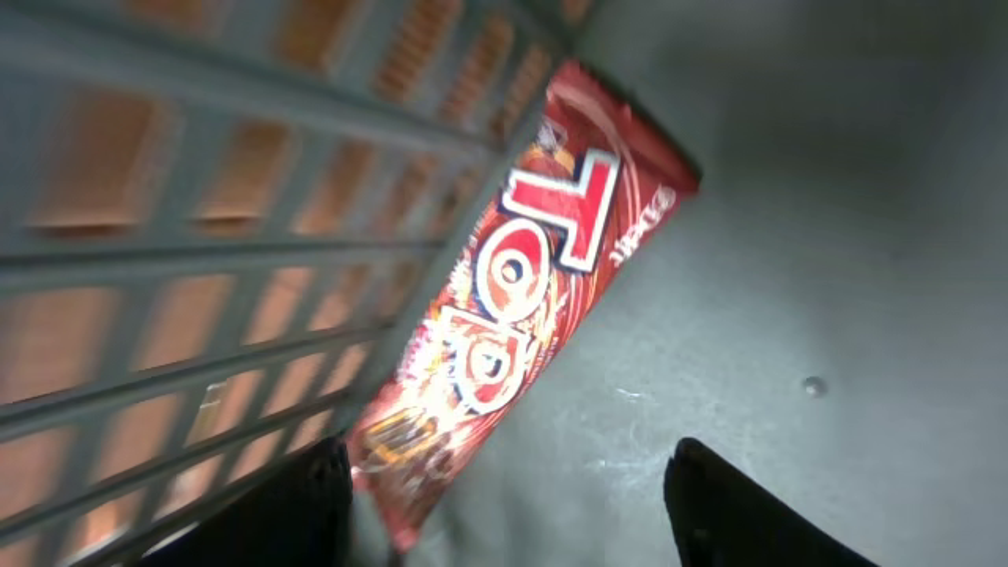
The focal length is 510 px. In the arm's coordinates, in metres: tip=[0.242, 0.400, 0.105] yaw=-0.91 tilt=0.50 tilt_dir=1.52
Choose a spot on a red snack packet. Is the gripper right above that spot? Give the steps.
Red snack packet: pixel (600, 180)
Where the gripper would land: (598, 355)
Gap right in the picture ≈ 0.002 m
Gap up in the picture ≈ 0.057 m
Picture right, in the arm's axes = (cos(yaw), sin(yaw)) = (cos(-0.91), sin(-0.91)) = (0.614, -0.790)
Picture up, in the arm's axes = (-sin(yaw), cos(yaw)) = (0.790, 0.614)
Move = gap right × picture right + gap up × picture up = 0.002 × (0.614, -0.790) + 0.057 × (0.790, 0.614) = (0.046, 0.033) m
Goal = tip + move = (0.242, 0.400) + (0.046, 0.033) = (0.288, 0.433) m
Length of the move = √(0.046² + 0.033²) = 0.057 m
Lined up (within 0.02 m)? 0.057 ≥ 0.02, so no
